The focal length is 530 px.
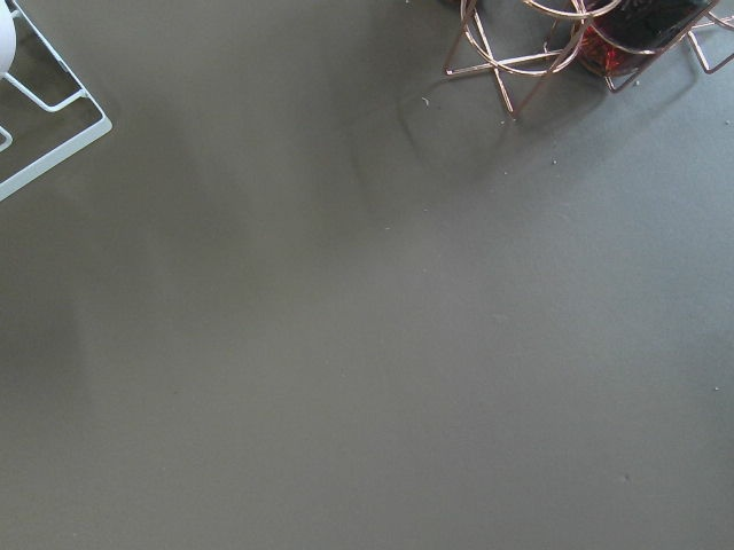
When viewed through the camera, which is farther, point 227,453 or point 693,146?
point 693,146

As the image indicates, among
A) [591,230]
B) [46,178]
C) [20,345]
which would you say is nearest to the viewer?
[20,345]

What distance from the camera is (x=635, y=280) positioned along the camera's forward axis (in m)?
0.394

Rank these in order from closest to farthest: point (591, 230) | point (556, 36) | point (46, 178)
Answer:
point (46, 178)
point (591, 230)
point (556, 36)

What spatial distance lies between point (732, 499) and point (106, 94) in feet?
1.720

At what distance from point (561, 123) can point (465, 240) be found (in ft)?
0.413

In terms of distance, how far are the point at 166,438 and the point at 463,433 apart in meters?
0.192

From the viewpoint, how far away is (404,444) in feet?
1.154

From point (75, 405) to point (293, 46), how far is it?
293 millimetres

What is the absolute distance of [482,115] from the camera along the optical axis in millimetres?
408

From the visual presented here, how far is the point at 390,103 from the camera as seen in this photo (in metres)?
0.401

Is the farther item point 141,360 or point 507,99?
point 507,99

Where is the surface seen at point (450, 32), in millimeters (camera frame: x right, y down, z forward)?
(65, -193, 419)

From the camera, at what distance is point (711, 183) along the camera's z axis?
16.45 inches

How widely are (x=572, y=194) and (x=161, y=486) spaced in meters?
0.350

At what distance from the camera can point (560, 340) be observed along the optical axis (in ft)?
1.241

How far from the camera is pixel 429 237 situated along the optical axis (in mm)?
383

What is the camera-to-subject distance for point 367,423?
35.2 cm

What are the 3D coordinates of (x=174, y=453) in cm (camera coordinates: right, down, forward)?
(-12.1, 11.0, 33.5)

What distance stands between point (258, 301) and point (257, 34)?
203mm

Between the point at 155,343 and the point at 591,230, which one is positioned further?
the point at 591,230

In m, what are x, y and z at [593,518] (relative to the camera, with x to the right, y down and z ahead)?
(0.151, 0.161, 0.356)

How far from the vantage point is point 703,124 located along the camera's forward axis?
1.405 ft
